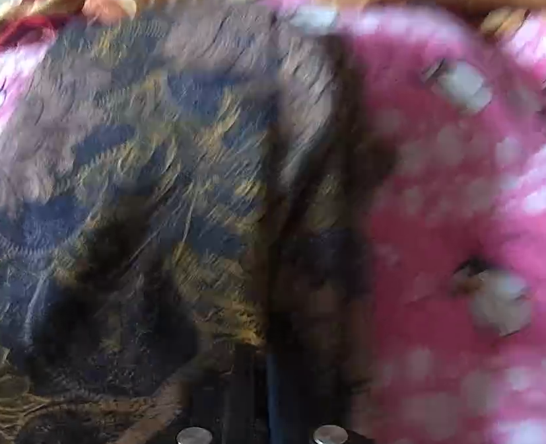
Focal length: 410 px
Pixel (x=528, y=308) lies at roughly 16.5cm from the camera.
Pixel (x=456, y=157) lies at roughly 21.2cm from the camera.
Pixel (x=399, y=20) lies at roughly 26.0cm from the camera.
